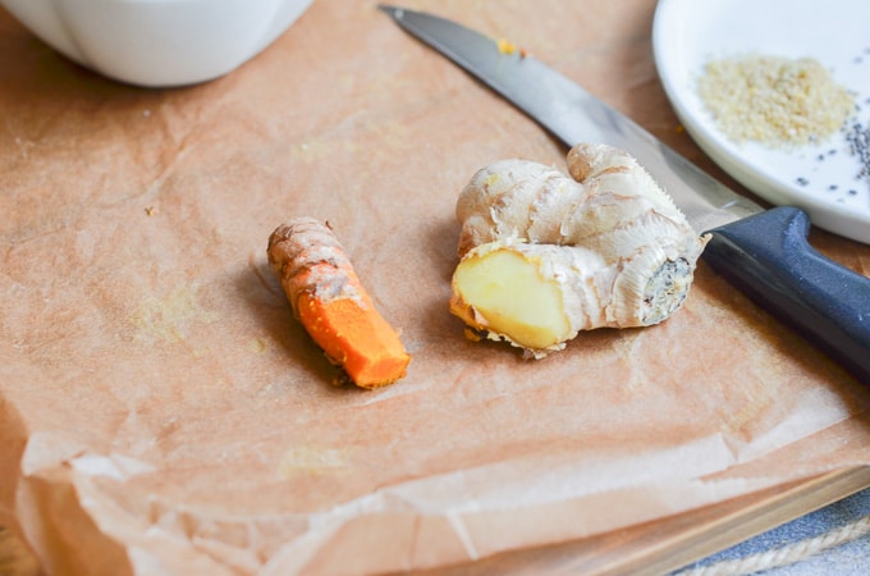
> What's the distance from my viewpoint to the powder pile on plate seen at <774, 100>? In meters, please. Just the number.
0.478
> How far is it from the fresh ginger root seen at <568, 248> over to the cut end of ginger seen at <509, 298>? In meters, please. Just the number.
0.023
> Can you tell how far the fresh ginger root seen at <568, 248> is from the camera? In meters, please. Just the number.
0.403
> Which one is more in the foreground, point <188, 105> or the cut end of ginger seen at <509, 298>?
cut end of ginger seen at <509, 298>
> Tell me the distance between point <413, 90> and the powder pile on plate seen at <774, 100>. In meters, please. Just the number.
0.123
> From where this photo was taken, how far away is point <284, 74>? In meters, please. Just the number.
0.508
